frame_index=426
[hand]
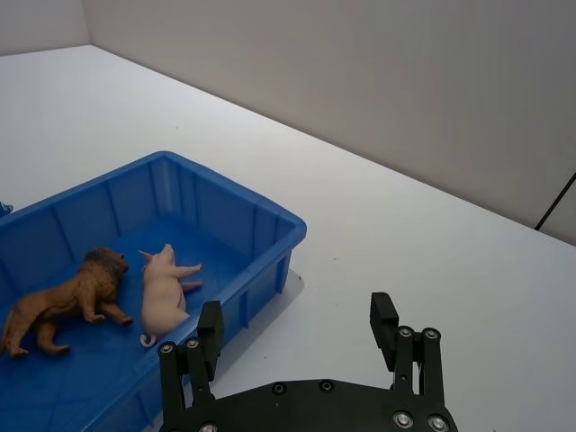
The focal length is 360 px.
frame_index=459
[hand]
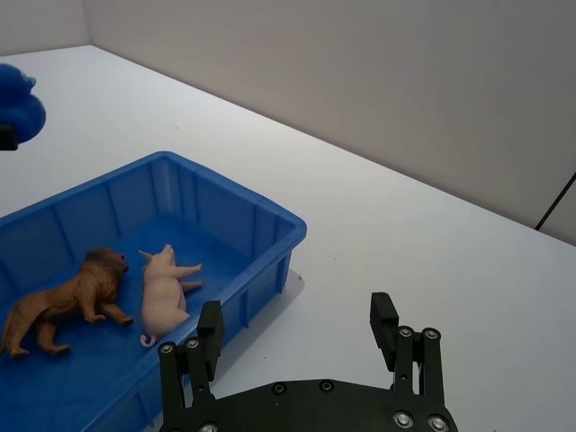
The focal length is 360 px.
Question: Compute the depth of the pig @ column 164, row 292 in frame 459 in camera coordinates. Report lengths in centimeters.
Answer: 27.8 centimeters

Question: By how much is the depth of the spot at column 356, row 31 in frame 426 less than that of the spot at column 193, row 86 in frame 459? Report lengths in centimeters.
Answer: 22.1 centimeters

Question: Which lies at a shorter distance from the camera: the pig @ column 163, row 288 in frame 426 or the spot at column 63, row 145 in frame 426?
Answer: The pig @ column 163, row 288 in frame 426

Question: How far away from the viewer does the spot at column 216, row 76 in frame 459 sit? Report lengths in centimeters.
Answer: 63.6 centimeters

